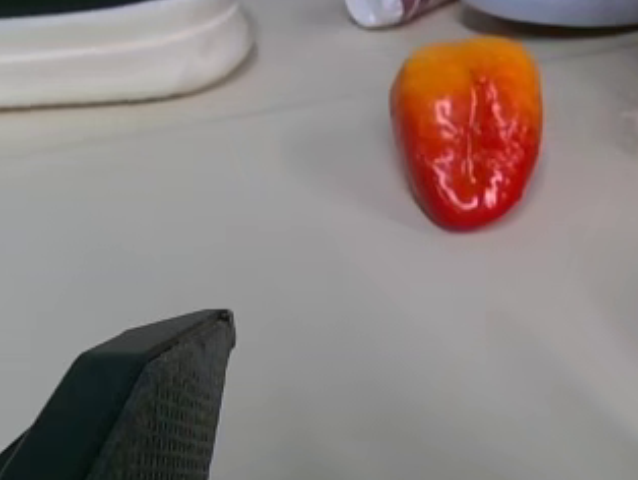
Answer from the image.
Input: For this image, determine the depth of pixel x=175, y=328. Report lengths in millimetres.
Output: About 93 millimetres
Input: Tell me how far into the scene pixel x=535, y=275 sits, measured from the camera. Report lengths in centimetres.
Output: About 23.4 centimetres
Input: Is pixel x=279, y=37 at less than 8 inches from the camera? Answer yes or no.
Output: No
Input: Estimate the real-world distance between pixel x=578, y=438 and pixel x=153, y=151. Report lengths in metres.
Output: About 0.213 metres
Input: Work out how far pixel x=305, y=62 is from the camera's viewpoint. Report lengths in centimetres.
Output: About 39.2 centimetres
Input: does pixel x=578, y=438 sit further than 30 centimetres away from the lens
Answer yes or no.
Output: No
